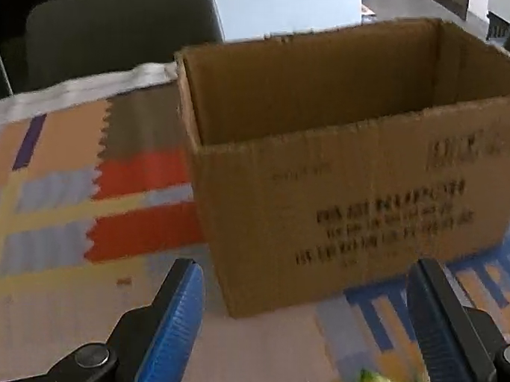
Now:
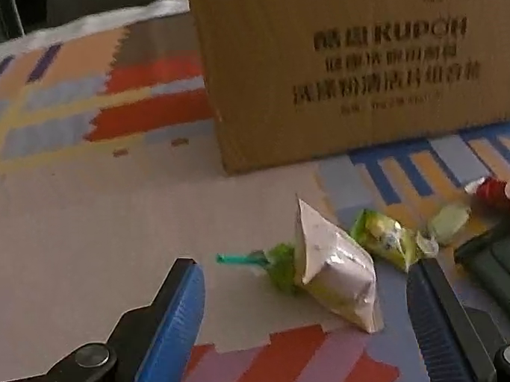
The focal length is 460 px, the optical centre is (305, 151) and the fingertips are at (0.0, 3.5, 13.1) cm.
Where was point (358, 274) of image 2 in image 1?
out of view
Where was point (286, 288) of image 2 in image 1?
out of view
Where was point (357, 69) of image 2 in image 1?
[357, 233]
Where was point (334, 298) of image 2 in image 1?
out of view
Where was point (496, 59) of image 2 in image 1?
[490, 206]
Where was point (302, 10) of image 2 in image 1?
[306, 193]
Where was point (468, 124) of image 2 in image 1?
[458, 256]
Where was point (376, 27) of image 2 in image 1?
[377, 200]
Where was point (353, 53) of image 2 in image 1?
[354, 222]
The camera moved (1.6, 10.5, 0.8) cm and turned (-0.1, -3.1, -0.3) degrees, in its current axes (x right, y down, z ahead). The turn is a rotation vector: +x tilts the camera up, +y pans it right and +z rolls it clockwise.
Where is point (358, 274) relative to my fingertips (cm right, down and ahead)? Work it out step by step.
Same point in image 1: out of view, so can't triangulate
Estimated depth ≈ 20.2 cm
Right of the camera ≈ 2.4 cm
Down from the camera ≈ 5.6 cm
Offset = (right, down, depth) - fingertips = (2.4, 5.6, 20.2) - (0.0, 3.5, 13.1) = (2.4, 2.1, 7.1) cm
Would the fingertips close on that exact spot? no
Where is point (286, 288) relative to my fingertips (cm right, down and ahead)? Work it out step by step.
Same point in image 1: out of view, so can't triangulate
Estimated depth ≈ 22.7 cm
Right of the camera ≈ -1.0 cm
Down from the camera ≈ 7.0 cm
Offset = (right, down, depth) - fingertips = (-1.0, 7.0, 22.7) - (0.0, 3.5, 13.1) = (-1.0, 3.5, 9.6) cm
Would the fingertips close on that exact spot? no
